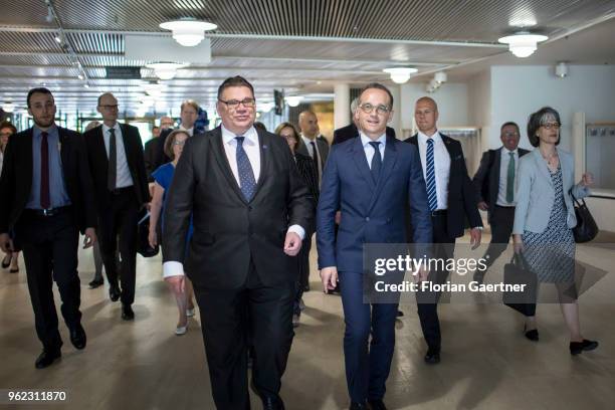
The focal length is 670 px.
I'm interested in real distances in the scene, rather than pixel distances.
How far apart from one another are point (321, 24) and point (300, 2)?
1.30 metres

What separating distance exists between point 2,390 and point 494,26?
25.4 feet

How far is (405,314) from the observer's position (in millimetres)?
6152

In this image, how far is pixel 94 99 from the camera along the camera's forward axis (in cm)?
2125

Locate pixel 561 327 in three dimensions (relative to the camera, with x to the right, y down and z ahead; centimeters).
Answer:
(212, 102, 559)

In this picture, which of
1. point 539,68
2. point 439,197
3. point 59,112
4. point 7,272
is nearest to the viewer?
point 439,197

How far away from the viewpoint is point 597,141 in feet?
46.4

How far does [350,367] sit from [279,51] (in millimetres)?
8903

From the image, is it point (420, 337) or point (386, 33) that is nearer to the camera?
point (420, 337)

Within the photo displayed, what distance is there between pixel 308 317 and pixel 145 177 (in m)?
1.94

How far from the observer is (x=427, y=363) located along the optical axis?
4574 mm

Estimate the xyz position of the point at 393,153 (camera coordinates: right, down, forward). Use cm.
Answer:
(44, -27, 344)

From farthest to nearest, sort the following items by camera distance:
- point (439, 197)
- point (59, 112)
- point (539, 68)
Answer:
point (59, 112) → point (539, 68) → point (439, 197)

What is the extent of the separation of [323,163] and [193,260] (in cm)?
371

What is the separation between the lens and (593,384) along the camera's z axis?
412cm

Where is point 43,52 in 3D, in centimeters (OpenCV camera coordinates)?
(-449, -259, 1138)

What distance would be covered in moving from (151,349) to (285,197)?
2.28 meters

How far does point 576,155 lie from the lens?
13773 millimetres

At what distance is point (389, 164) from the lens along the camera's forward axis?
3.40 m

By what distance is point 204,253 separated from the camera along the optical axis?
10.3 ft

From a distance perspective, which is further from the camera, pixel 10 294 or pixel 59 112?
pixel 59 112

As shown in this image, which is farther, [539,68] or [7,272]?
[539,68]

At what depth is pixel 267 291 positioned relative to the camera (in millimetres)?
3213
